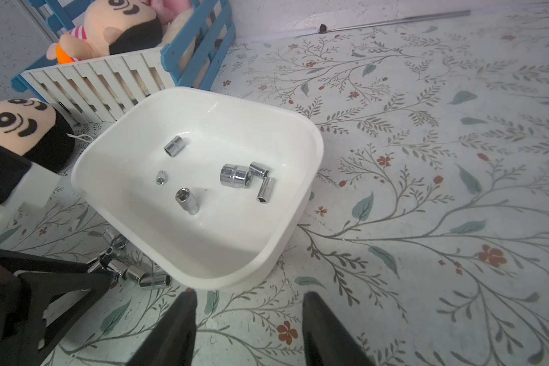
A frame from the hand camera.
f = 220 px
would 0.17 metres of forward travel leave the gripper short of the toy crib located at (94, 88)
Reply YES or NO.
=> YES.
The gripper should point straight at the toy crib located at (94, 88). How far must it move in each in-plane direction? [metres] No need to be exact.
=> Left: 0.26 metres and up: 0.05 metres.
